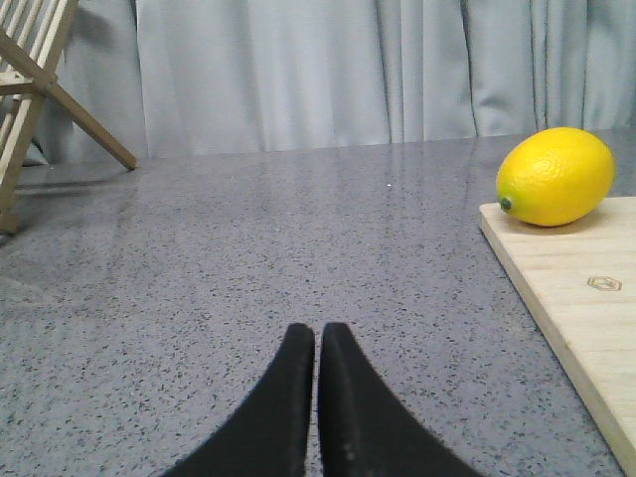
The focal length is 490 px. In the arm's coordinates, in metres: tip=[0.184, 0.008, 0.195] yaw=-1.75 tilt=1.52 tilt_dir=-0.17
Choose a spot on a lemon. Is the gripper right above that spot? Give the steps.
Lemon: at (554, 175)
Spot straight below the gripper: below the image
Error right in the image ≈ 0.155 m
Error up in the image ≈ 0.212 m
Image right, in the arm's axes = (cos(yaw), sin(yaw)) = (cos(-1.75), sin(-1.75)) = (-0.178, -0.984)
Image up, in the arm's axes = (-sin(yaw), cos(yaw)) = (0.984, -0.178)
Move = error right × image right + error up × image up = 0.155 × (-0.178, -0.984) + 0.212 × (0.984, -0.178) = (0.181, -0.190) m
Goal = tip + move = (0.184, 0.008) + (0.181, -0.190) = (0.365, -0.182) m
Distance to move = √(0.181² + (-0.190)²) = 0.262 m
Lined up (within 0.02 m)? 0.262 ≥ 0.02, so no
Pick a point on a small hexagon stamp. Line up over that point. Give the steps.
Small hexagon stamp: at (602, 284)
Spot straight below the gripper: below the image
Error right in the image ≈ 0.157 m
Error up in the image ≈ 0.144 m
Image right, in the arm's axes = (cos(yaw), sin(yaw)) = (cos(-1.75), sin(-1.75)) = (-0.178, -0.984)
Image up, in the arm's axes = (-sin(yaw), cos(yaw)) = (0.984, -0.178)
Move = error right × image right + error up × image up = 0.157 × (-0.178, -0.984) + 0.144 × (0.984, -0.178) = (0.114, -0.180) m
Goal = tip + move = (0.184, 0.008) + (0.114, -0.180) = (0.298, -0.172) m
Distance to move = √(0.114² + (-0.180)²) = 0.213 m
Lined up before the move (within 0.02 m)? 0.213 ≥ 0.02, so no
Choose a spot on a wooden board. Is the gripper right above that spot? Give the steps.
Wooden board: at (585, 329)
Spot straight below the gripper: below the image
Error right in the image ≈ 0.127 m
Error up in the image ≈ 0.104 m
Image right, in the arm's axes = (cos(yaw), sin(yaw)) = (cos(-1.75), sin(-1.75)) = (-0.178, -0.984)
Image up, in the arm's axes = (-sin(yaw), cos(yaw)) = (0.984, -0.178)
Move = error right × image right + error up × image up = 0.127 × (-0.178, -0.984) + 0.104 × (0.984, -0.178) = (0.080, -0.143) m
Goal = tip + move = (0.184, 0.008) + (0.080, -0.143) = (0.264, -0.135) m
Distance to move = √(0.080² + (-0.143)²) = 0.164 m
Lined up (within 0.02 m)? 0.164 ≥ 0.02, so no
